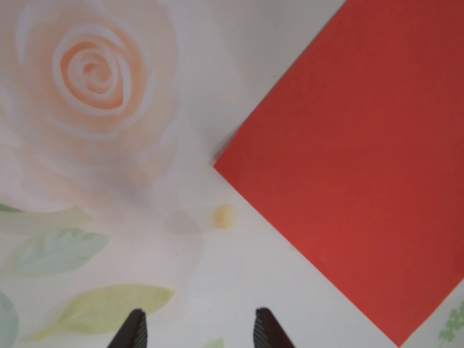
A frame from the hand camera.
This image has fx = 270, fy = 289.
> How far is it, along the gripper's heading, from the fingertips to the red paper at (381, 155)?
0.070 m.
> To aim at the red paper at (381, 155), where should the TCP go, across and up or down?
Right 0.094 m and up 0.029 m.
